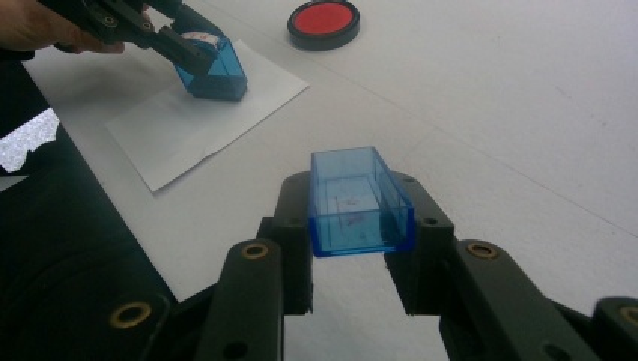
(1) Tell me the distance between the camera and the point at (515, 166).
[a] 0.207 m
[b] 0.297 m
[c] 0.144 m
[d] 0.427 m
Solution: [a] 0.207 m
(2) Which of the point at (163, 118) and the point at (169, 197) is the camera farther from?
[a] the point at (163, 118)
[b] the point at (169, 197)
Solution: [a] the point at (163, 118)
(3) Say the depth of the point at (586, 63).
[a] 0.249 m
[b] 0.497 m
Solution: [a] 0.249 m
(4) Estimate depth: the point at (295, 301).
[a] 0.047 m
[b] 0.078 m
Solution: [b] 0.078 m
(5) From the camera, how far is the point at (241, 15)?
[a] 0.211 m
[b] 0.356 m
Solution: [b] 0.356 m
(6) how far away is the point at (480, 109) from the camera in this shot
[a] 0.237 m
[b] 0.161 m
Solution: [a] 0.237 m
